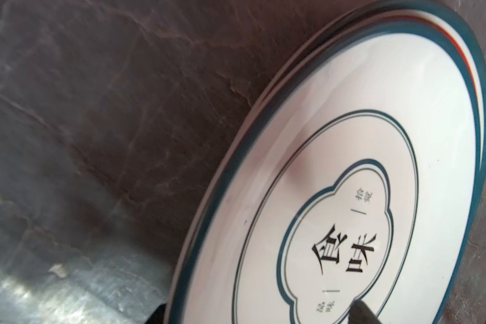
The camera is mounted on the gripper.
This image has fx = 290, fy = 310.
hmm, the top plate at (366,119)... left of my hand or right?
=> right
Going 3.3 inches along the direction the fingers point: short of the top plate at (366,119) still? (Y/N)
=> N
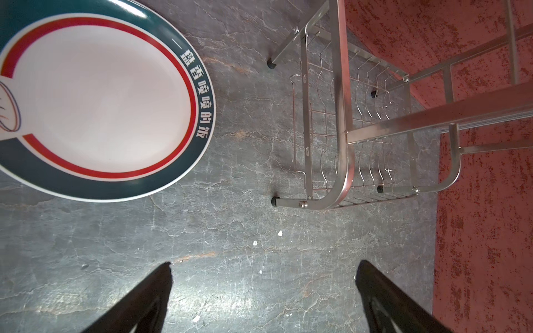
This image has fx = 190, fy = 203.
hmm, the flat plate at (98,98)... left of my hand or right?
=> left
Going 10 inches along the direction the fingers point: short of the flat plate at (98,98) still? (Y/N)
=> N
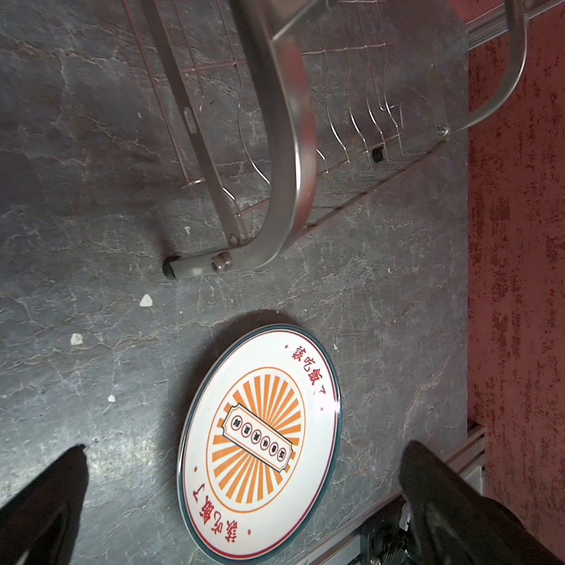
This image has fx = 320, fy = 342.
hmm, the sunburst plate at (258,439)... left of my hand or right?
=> right
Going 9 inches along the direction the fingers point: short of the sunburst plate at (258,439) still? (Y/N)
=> N
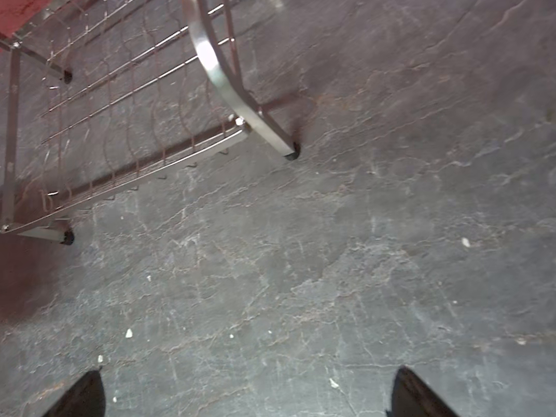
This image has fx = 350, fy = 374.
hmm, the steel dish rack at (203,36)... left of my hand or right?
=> left
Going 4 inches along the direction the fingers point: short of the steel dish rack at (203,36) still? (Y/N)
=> Y
